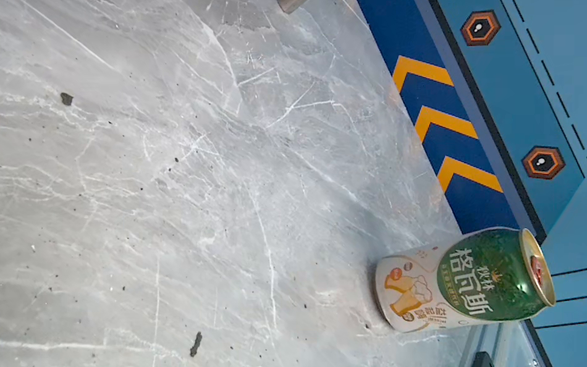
If I'm looking through this camera, how far away is pixel column 139, row 64? Tell me briefly.
=> Roughly 249 millimetres from the viewpoint.
If I'm looking through this camera, how far away is pixel column 338, row 102? Tell me briefly.
=> Roughly 467 millimetres from the viewpoint.
If I'm looking through this camera, how far away is pixel column 342, row 1? Tell me briefly.
=> Roughly 587 millimetres from the viewpoint.
